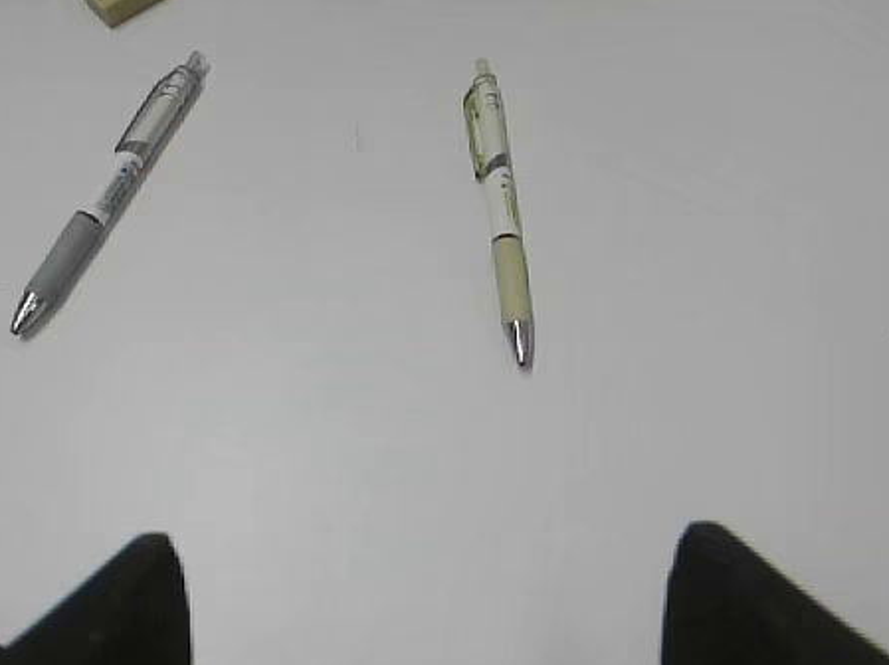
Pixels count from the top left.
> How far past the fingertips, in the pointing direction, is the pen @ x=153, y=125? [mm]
313 millimeters
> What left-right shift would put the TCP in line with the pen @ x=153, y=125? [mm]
108 millimeters left
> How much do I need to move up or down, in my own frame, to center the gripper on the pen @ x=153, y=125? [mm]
10 millimeters up
